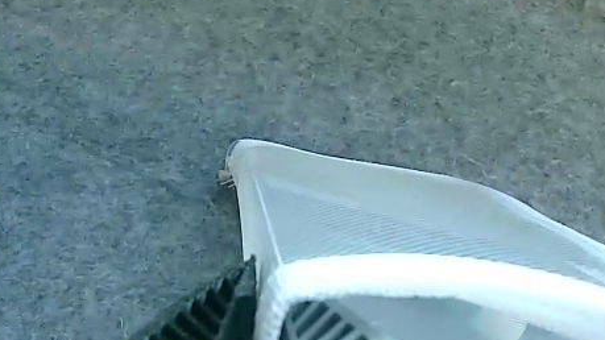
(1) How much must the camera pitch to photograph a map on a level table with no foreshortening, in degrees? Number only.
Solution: 26
